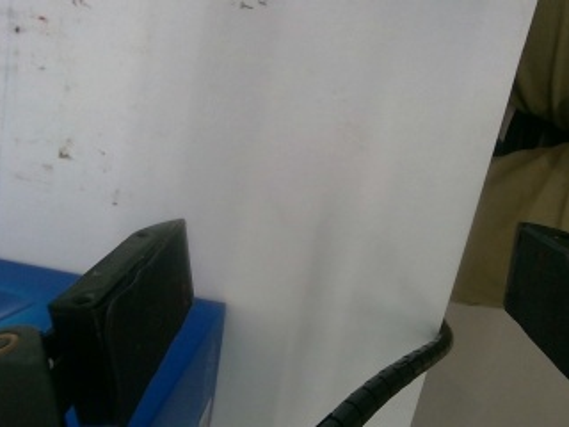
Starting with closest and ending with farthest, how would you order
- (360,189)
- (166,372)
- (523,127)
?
(166,372), (360,189), (523,127)

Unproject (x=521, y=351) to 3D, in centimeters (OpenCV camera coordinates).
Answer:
(58.9, 34.2, 91.4)

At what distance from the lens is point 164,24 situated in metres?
0.231

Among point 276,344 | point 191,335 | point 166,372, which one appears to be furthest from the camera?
point 276,344

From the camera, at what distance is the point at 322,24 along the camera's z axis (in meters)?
0.223

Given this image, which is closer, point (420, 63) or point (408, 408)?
point (420, 63)

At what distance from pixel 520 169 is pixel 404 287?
0.206m

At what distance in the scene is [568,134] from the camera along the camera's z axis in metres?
0.377

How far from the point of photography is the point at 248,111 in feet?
0.769

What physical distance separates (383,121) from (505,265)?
0.652ft

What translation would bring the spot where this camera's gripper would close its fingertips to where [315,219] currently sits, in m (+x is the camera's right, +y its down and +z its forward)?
(0.003, -0.004, 0.128)

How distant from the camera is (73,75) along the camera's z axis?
0.792ft

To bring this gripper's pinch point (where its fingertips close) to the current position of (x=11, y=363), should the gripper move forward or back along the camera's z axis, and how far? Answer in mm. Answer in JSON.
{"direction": "back", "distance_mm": 54}

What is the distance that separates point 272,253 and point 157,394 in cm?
10.7

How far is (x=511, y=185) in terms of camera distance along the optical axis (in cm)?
34.7

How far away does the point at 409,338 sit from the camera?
0.247 metres

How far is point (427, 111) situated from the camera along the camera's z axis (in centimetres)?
22.4

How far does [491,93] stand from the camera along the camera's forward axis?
0.219 m

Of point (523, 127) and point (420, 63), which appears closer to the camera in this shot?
point (420, 63)

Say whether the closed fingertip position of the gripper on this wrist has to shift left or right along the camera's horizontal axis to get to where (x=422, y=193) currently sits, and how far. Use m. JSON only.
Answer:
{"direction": "right", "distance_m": 0.068}

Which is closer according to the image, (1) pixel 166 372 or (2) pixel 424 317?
(1) pixel 166 372

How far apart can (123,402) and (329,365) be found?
8.00 inches

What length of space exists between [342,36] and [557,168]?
0.255 m

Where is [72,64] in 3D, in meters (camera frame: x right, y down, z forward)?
(-0.128, -0.090, 0.240)

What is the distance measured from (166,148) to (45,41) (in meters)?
0.094

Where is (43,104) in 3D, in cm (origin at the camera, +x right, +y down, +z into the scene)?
(-14.8, -6.7, 24.6)

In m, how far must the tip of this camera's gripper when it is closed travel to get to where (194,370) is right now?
0.131
